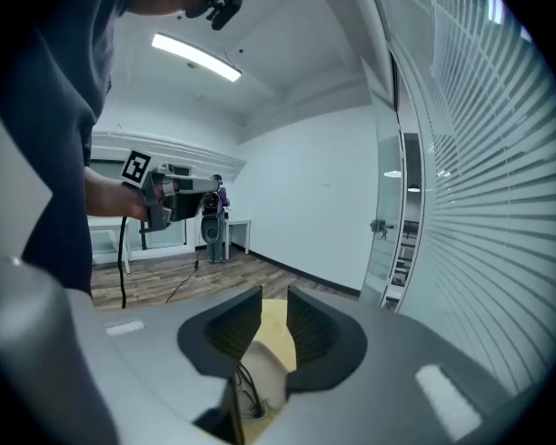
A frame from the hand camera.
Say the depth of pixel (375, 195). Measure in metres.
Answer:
1.36 m.
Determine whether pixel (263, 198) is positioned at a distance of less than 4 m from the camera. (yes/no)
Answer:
Yes.
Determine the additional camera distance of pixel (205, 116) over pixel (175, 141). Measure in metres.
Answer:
0.51 m.
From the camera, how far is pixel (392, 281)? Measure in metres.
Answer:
1.30 m.
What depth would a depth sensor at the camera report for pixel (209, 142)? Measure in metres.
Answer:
2.40 m.
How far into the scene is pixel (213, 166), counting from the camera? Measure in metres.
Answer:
2.65 m.
